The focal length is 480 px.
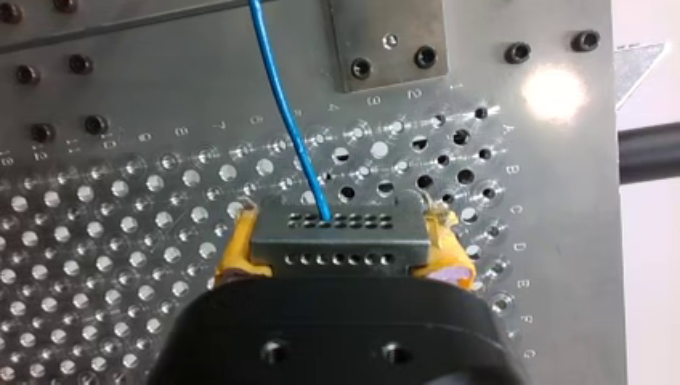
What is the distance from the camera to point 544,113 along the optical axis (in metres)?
0.247

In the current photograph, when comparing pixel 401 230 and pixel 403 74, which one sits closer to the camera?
pixel 401 230

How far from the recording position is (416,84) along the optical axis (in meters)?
0.243

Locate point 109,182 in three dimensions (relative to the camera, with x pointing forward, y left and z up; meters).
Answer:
(0.263, 0.126, 0.013)

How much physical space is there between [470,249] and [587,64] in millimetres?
110

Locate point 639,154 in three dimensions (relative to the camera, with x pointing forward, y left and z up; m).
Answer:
(0.269, -0.165, 0.028)

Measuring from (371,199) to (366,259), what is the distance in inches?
5.59

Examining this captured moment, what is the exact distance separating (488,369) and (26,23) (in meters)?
0.283

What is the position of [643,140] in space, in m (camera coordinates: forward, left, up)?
(0.269, -0.167, 0.036)

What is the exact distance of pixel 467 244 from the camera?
0.876 ft

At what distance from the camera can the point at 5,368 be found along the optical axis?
28.8cm

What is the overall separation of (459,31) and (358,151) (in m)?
0.077

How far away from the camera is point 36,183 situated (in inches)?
10.50

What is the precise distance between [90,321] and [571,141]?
0.285 m

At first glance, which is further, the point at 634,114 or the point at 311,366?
the point at 634,114

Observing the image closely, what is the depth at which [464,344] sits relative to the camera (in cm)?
7.5

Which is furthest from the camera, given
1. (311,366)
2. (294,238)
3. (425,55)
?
(425,55)

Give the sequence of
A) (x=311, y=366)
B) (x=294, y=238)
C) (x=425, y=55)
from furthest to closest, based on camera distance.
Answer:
(x=425, y=55) → (x=294, y=238) → (x=311, y=366)

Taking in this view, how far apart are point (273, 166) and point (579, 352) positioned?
0.660 ft

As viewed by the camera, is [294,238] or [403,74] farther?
[403,74]

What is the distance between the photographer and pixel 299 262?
116 mm

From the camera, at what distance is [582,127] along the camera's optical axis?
247mm

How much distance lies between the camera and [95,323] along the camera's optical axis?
282 mm
